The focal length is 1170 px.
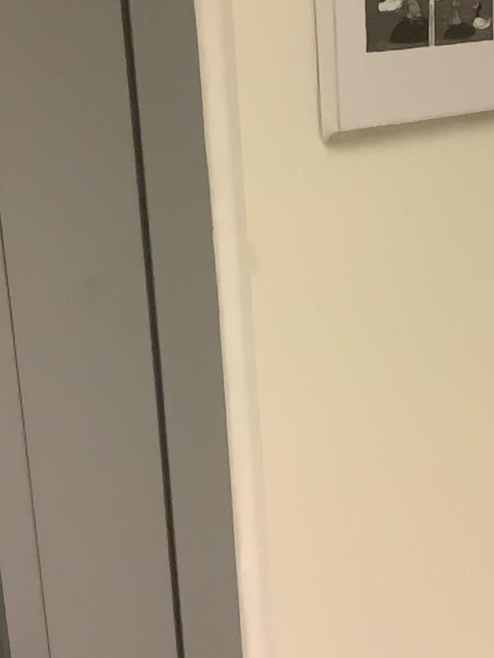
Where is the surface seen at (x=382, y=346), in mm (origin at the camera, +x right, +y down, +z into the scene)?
(78, 11, 674)

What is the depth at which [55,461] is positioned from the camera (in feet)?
2.06

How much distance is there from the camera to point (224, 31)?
0.58 meters

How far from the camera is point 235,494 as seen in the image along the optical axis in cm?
68

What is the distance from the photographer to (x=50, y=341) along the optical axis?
610mm

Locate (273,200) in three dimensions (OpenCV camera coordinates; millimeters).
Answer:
(14, -68, 616)

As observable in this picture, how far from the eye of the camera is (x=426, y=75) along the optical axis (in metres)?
0.63

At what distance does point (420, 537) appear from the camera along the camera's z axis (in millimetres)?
725

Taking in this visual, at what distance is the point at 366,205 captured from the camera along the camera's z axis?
25.2 inches

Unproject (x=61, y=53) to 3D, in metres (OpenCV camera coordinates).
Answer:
(-0.09, -0.13, 0.57)

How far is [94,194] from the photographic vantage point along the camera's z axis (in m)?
0.60

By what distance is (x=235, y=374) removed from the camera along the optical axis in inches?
25.7
